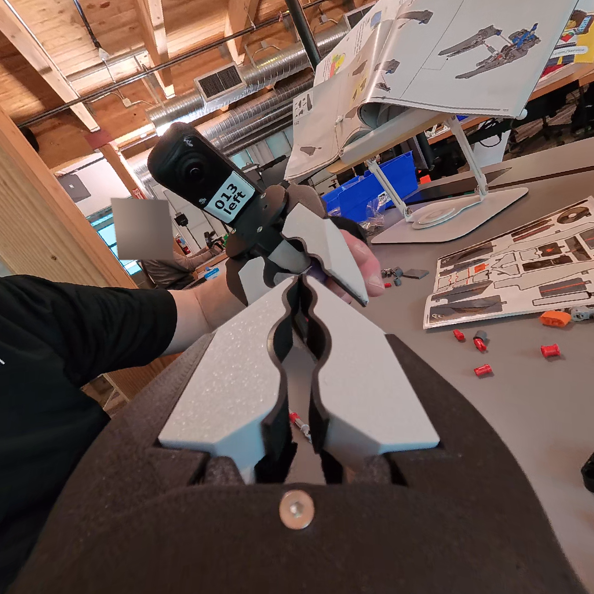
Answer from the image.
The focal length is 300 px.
> Would you say the sticker sheet at (539, 265) sits under 40 centimetres away from the camera?
Yes.
> From this vantage point, how far off is pixel (73, 65)? Reply in plain English.
I'd estimate 377.8 centimetres.
> Estimate depth: pixel (299, 120). Reply in plain English.
I'd say 67.0 centimetres.
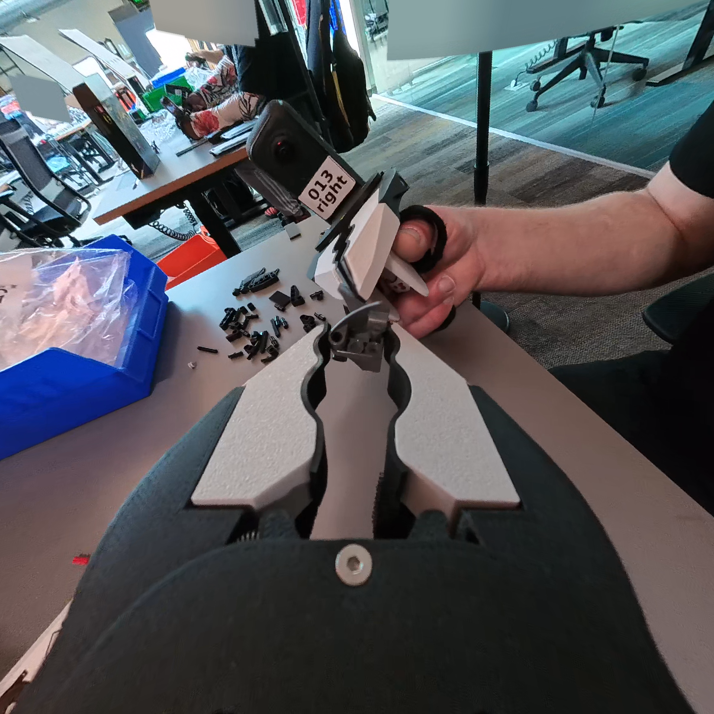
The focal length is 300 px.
> Would you say pixel (572, 91) sits under 400 centimetres away from the camera?
Yes.
> From this vantage point, how far off is the blue bin at (77, 378)? Reply in plain English.
I'd estimate 28.3 centimetres.
> Estimate depth: the small grey lego assembly at (361, 347). Reply in plain English.
I'd say 13.2 centimetres.
